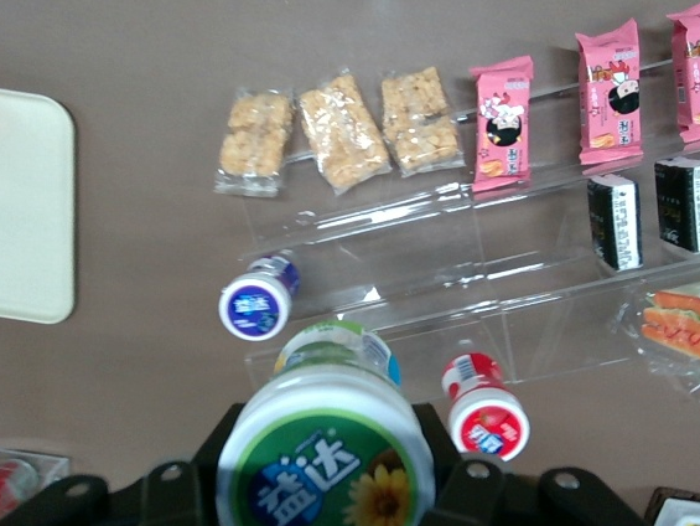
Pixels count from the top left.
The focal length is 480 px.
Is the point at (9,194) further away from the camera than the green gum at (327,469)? Yes
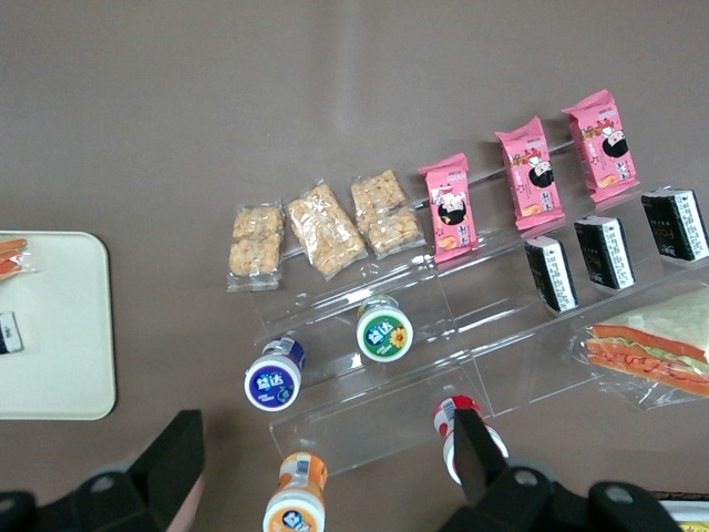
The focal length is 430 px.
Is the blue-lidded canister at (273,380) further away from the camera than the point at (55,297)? No
